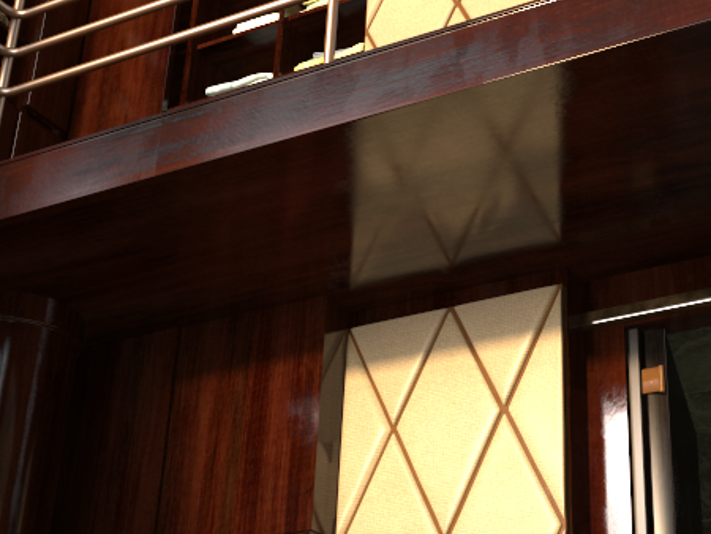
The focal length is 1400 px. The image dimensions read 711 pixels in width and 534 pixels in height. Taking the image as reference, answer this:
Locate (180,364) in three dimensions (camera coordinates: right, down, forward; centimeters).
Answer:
(-45, 25, 373)

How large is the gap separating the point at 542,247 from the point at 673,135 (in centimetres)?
56

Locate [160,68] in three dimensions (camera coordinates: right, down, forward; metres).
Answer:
(-0.61, -0.63, 4.51)

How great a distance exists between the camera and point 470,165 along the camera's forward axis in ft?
9.73

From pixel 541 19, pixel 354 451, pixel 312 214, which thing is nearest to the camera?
pixel 541 19

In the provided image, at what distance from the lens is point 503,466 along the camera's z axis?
3.18m

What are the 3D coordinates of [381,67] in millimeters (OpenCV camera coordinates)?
(54, -407, 2866)

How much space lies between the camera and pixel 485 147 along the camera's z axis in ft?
9.52

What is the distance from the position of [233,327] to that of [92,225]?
0.54 meters

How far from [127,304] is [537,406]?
3.70 ft

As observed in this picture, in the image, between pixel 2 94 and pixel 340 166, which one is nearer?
pixel 340 166

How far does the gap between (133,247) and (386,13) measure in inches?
43.1

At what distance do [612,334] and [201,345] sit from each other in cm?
109

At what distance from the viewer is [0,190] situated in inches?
132

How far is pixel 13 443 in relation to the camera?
3.49 m

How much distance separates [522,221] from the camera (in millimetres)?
3175

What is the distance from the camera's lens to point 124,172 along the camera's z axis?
10.3ft

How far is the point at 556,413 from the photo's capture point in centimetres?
317

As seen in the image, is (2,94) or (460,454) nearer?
(460,454)

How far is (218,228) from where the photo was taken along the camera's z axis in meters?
3.28

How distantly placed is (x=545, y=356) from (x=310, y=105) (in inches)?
32.6

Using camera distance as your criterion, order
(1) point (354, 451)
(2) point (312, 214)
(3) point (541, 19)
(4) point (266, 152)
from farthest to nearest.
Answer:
(1) point (354, 451), (2) point (312, 214), (4) point (266, 152), (3) point (541, 19)

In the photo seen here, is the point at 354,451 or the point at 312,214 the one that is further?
the point at 354,451
